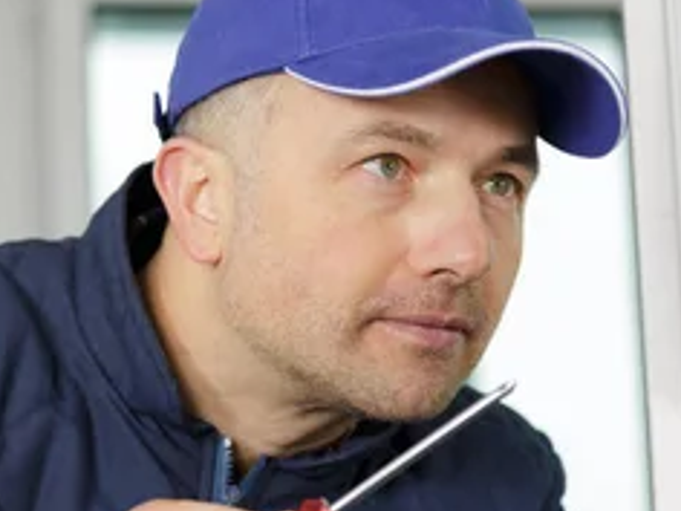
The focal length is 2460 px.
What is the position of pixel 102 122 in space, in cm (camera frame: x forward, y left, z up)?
(284, 27, 15)

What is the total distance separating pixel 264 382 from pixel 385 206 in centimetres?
18

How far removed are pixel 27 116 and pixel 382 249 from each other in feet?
4.53

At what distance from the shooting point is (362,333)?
1476 mm

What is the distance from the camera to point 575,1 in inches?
114

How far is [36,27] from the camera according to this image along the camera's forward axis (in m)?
2.81

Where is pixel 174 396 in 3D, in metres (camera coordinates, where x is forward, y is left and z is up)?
(1.56, 0.10, -0.09)

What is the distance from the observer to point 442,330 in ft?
4.75

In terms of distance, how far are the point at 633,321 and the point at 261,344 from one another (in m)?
1.41

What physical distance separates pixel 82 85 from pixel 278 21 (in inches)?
51.4

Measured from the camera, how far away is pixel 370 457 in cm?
166

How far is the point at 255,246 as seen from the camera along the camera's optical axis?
153 centimetres

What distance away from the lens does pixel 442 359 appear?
1448 millimetres

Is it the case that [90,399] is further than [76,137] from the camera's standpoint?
No

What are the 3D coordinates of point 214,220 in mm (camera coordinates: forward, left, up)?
(1586, 81, 22)

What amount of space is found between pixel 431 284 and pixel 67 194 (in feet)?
4.41

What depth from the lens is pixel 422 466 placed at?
1692mm

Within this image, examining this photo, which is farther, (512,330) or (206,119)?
(512,330)

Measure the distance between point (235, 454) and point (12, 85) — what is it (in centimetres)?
125

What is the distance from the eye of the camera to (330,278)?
1.49m
